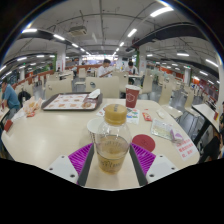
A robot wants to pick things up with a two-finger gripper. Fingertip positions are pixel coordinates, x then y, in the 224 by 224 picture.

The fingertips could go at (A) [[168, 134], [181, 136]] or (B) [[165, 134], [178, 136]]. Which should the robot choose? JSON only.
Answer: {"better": "A", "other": "finger_hits_object"}

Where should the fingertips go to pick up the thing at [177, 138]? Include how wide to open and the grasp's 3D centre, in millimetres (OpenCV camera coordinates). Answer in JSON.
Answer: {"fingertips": [[169, 140], [184, 142]], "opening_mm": 88, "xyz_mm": [271, 126, 268]}

